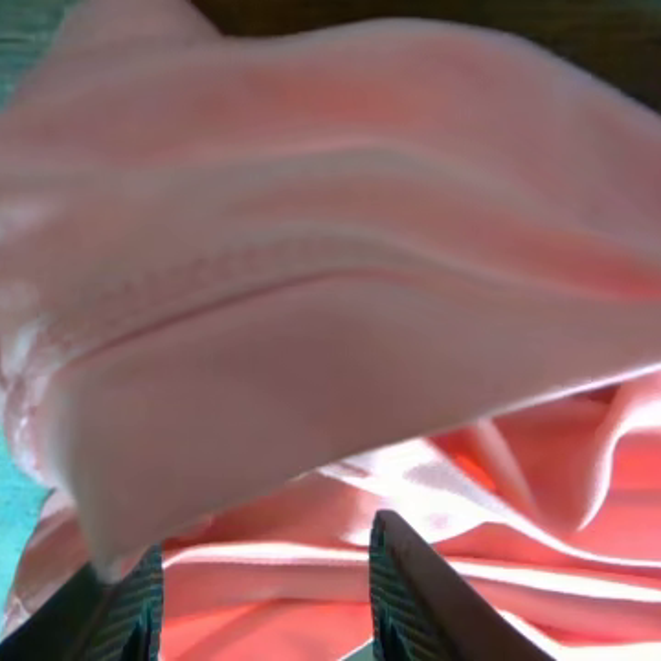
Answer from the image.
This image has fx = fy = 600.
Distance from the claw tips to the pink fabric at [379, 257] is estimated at 0.051 m.
